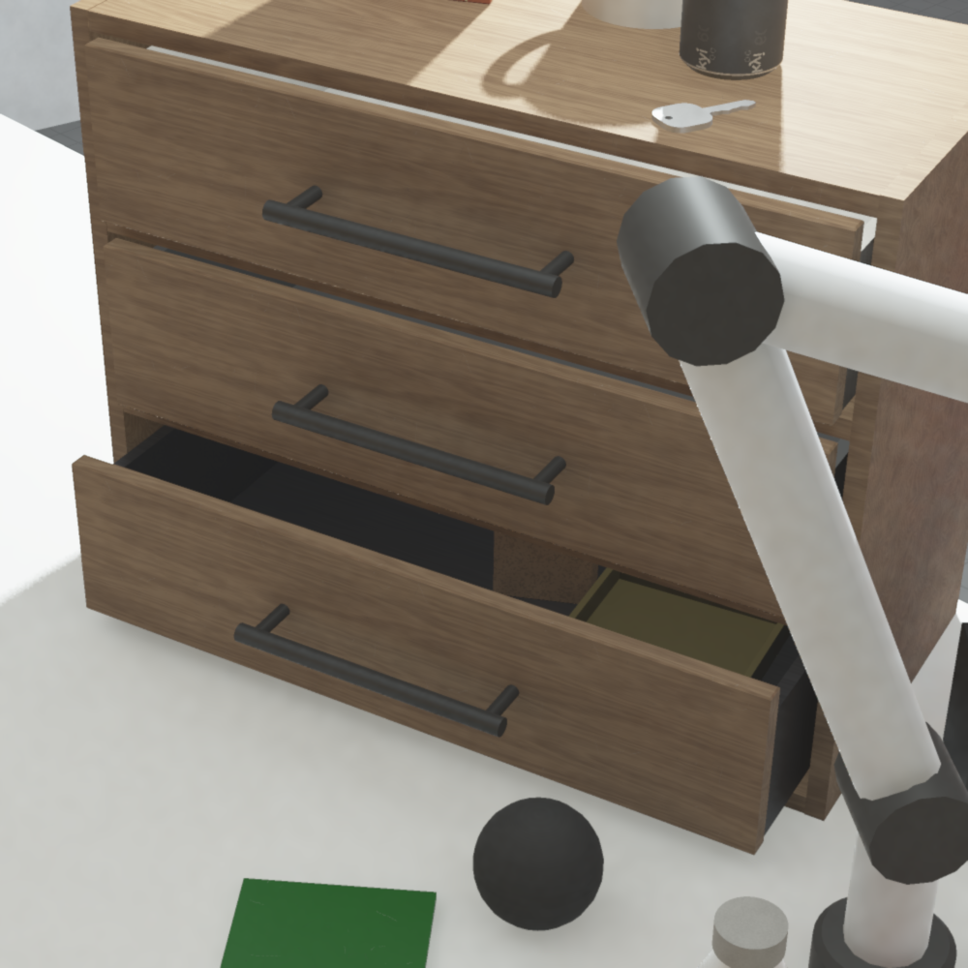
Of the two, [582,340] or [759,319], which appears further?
[582,340]

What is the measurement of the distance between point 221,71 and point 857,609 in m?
0.451

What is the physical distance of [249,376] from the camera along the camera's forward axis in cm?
122.5

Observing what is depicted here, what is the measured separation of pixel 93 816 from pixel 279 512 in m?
0.288

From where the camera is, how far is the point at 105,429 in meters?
1.519

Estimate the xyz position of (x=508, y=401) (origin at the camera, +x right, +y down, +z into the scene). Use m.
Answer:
(0.013, -0.043, 1.141)

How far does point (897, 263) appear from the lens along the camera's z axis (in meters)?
1.006

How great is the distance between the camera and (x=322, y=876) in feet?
3.763

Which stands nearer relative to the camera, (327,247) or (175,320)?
(327,247)

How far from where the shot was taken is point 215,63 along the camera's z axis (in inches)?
49.74

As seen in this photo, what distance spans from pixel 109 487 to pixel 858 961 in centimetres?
50.1

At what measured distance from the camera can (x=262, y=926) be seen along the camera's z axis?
3.639 ft

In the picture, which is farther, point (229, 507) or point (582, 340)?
point (229, 507)

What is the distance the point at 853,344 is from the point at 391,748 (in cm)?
48.7

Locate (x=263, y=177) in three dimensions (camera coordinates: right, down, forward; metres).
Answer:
(-0.116, -0.162, 1.150)

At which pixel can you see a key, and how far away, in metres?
(694, 115), 1.055 metres

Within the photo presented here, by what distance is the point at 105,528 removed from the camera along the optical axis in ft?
4.187

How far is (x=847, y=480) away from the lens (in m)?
1.073
